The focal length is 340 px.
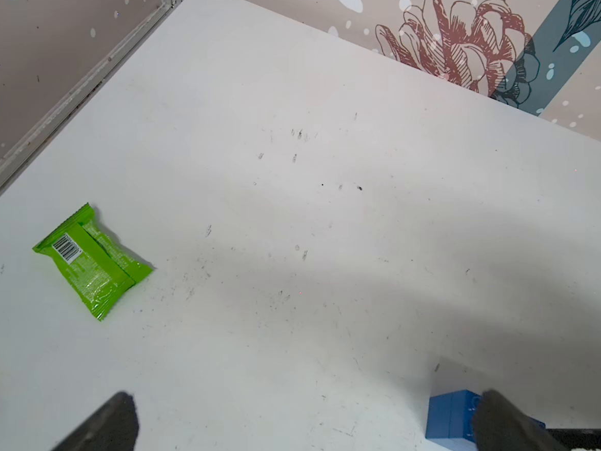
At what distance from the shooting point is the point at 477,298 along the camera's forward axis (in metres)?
0.37

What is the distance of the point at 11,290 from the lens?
28.6cm

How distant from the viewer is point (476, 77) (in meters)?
0.56

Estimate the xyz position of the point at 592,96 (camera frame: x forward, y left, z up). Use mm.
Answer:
(530, -458, 190)

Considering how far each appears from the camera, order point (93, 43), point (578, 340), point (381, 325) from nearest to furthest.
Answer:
point (381, 325) → point (578, 340) → point (93, 43)

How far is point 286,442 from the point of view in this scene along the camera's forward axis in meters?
0.28

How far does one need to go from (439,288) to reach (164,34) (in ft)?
1.52

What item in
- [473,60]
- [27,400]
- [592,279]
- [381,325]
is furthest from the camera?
[473,60]

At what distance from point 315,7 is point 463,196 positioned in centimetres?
36.3

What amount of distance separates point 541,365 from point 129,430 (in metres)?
0.39

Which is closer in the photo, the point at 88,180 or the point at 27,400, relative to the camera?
the point at 27,400

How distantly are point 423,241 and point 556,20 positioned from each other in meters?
0.37

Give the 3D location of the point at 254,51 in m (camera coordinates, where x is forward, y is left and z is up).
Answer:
(0.483, 0.066, 0.232)

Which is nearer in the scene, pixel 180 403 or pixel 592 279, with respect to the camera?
pixel 180 403

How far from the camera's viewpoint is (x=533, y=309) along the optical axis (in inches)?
14.79

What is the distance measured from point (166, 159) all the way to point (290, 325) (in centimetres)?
21.0

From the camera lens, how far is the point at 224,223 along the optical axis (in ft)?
1.15

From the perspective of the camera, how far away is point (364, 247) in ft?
1.22

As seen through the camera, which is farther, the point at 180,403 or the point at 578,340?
the point at 578,340

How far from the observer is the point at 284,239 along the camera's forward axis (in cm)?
35.6

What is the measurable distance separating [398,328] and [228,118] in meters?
0.29

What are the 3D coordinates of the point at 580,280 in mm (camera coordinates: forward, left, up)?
(406, -330, -60)

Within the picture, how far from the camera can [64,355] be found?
274 mm
